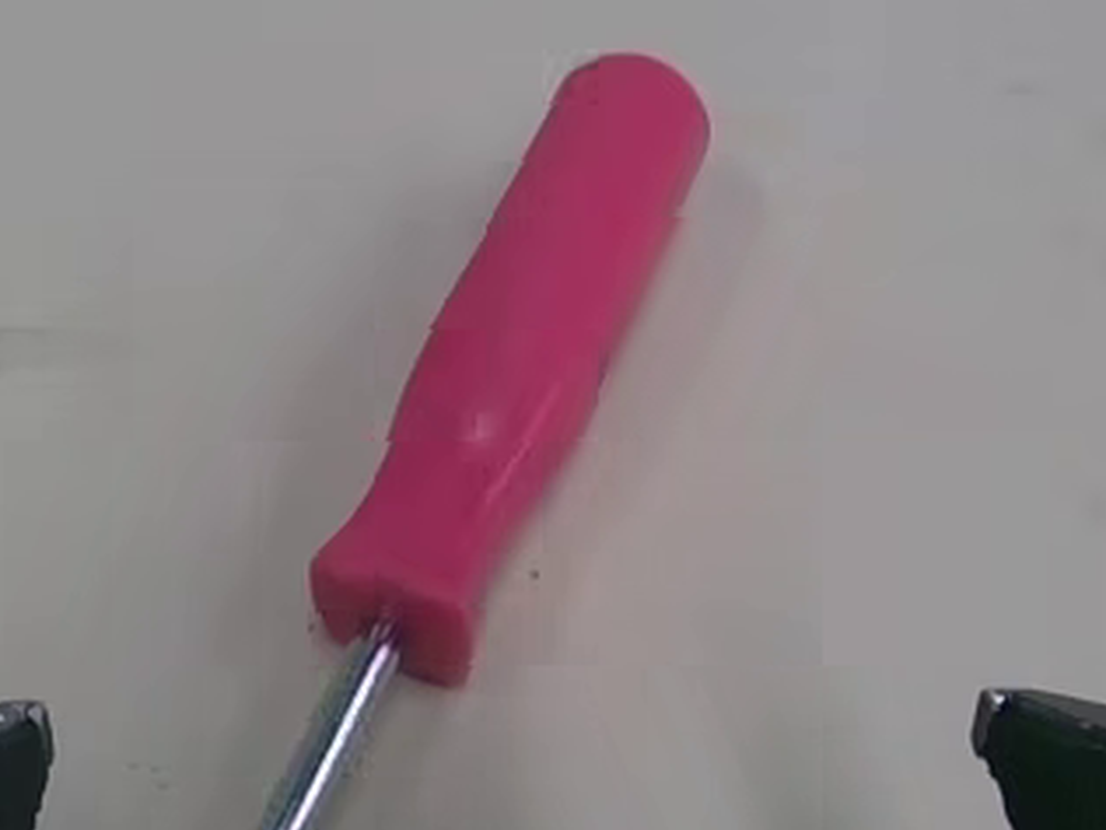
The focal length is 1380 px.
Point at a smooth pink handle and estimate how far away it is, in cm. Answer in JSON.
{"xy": [495, 407], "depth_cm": 14.8}
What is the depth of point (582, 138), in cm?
16.7
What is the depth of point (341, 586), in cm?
14.1
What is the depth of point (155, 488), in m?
0.17
